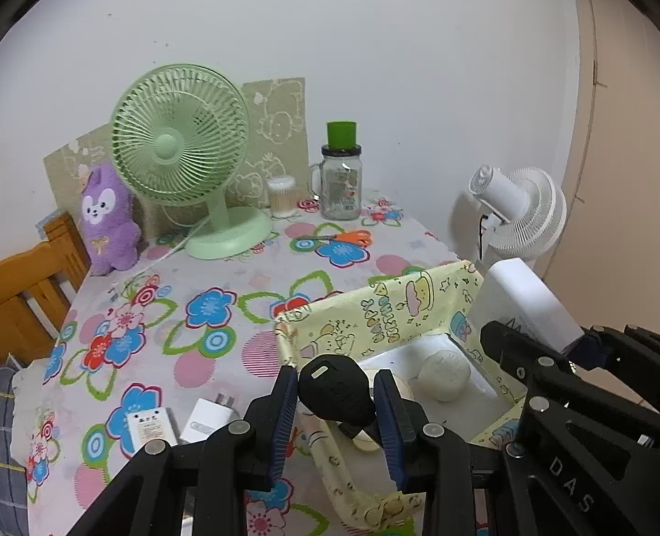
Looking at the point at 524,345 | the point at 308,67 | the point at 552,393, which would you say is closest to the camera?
the point at 552,393

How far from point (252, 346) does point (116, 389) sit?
189 millimetres

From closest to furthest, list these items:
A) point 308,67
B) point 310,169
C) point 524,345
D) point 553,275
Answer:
point 524,345 → point 308,67 → point 310,169 → point 553,275

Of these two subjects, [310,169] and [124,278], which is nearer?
[124,278]

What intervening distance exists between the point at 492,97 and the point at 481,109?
2.52 inches

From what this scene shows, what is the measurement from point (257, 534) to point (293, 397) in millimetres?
164

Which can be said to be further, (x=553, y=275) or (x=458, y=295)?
(x=553, y=275)

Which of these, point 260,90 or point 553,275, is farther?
point 553,275

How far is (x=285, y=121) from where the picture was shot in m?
0.530

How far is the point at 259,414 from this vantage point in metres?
0.079

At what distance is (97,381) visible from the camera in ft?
0.825

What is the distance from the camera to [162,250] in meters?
0.496

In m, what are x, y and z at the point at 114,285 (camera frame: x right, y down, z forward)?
(-0.395, 0.019, 0.409)

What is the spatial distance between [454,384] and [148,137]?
45.1 centimetres

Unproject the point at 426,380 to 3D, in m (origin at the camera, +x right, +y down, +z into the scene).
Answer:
(0.090, 0.101, 0.235)

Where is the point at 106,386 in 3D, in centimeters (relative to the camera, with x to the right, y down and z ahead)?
(-28.2, 13.6, 24.7)

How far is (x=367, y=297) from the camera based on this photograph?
0.225 metres

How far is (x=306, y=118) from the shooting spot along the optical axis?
540mm

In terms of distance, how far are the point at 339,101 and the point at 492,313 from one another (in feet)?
1.860

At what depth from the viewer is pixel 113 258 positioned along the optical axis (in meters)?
0.429

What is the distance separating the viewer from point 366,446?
0.636ft

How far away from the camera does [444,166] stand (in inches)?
27.81

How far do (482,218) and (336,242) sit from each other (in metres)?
0.438
